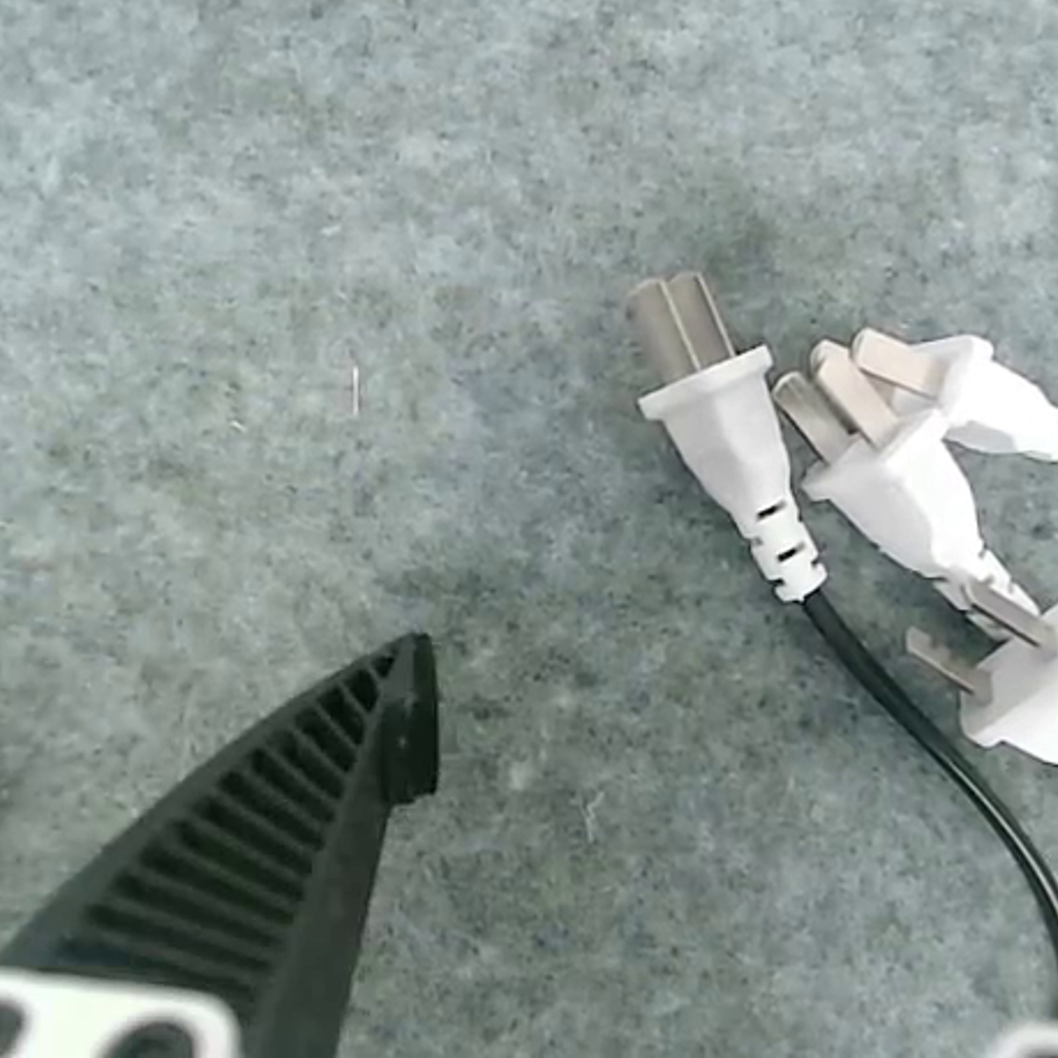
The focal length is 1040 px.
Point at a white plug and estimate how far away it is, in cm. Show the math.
Location: (996, 412)
Endpoints: (964, 444), (1006, 367)
Size in the image = √((1006 − 964)² + (444 − 367)²) = 88 px
Physical size ≈ 1.3 cm
Depth = focal length × physical size / size in the image = 1040 × 1.3 / 88 = 15.4 cm
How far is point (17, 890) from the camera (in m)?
0.143
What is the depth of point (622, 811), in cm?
15.7
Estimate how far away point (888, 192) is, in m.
0.190
